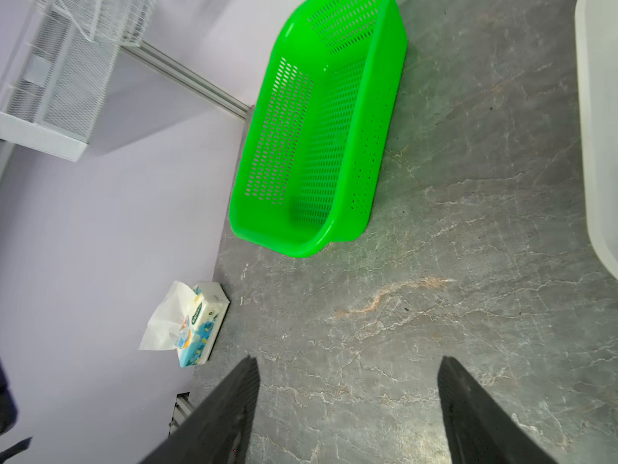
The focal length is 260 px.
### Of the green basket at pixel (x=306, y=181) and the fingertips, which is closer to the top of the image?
the green basket at pixel (x=306, y=181)

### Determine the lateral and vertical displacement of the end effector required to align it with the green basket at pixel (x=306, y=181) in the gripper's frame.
left 70 millimetres, down 61 millimetres

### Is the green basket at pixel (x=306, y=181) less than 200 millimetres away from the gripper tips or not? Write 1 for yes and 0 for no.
0

